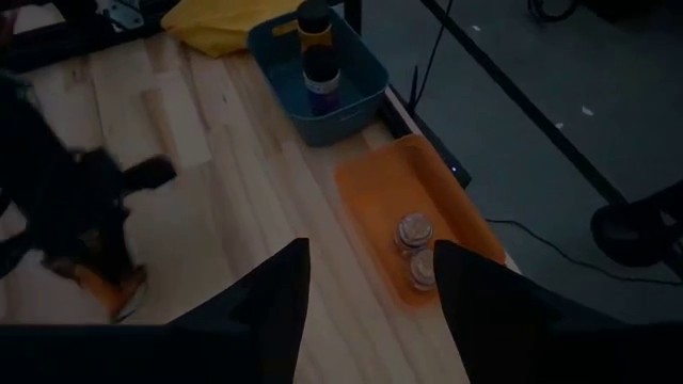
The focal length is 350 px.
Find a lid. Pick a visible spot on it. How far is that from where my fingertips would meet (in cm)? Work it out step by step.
Where the fingertips would meet: pixel (378, 254), depth ≈ 10.9 cm
Lid: pixel (316, 27), depth ≈ 47.3 cm
Ahead = object depth - fingertip depth = 47.3 - 10.9 = 36.4 cm
Right of the fingertips ≈ -4.9 cm
Down from the fingertips ≈ -24.8 cm
Total distance = sqrt(ahead^2 + right^2 + down^2) = sqrt(36.4^2 + (-4.9)^2 + (-24.8)^2) = 44.3 cm
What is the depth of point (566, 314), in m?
0.062
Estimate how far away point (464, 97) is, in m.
1.777
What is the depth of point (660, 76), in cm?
185.0
